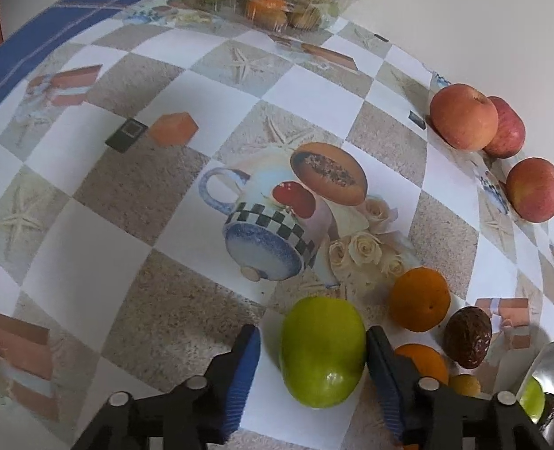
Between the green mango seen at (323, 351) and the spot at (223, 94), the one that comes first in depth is the green mango seen at (323, 351).
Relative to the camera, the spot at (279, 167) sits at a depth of 16.2 cm.
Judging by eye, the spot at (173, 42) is 19.2 cm from the camera.
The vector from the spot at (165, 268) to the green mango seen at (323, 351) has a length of 8.5 cm.
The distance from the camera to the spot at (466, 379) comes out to 11.8 cm.
